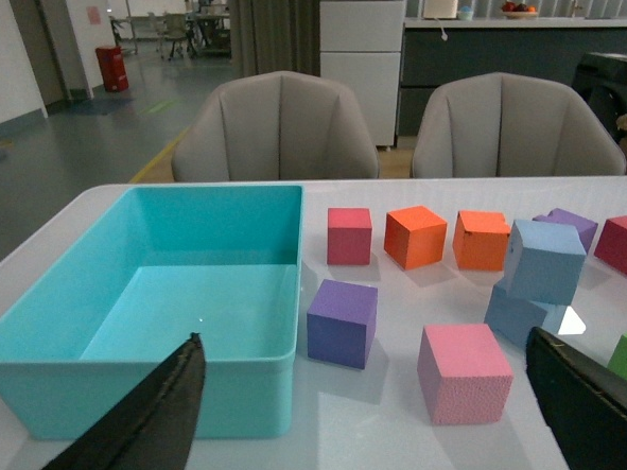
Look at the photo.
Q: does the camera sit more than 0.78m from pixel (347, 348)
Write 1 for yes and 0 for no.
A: 0
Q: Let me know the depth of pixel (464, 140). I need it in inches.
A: Around 40.3in
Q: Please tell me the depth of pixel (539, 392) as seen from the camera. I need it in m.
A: Around 0.092m
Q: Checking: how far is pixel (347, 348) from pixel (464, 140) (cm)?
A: Around 77.6cm
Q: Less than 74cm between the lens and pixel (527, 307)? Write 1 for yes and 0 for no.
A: 1
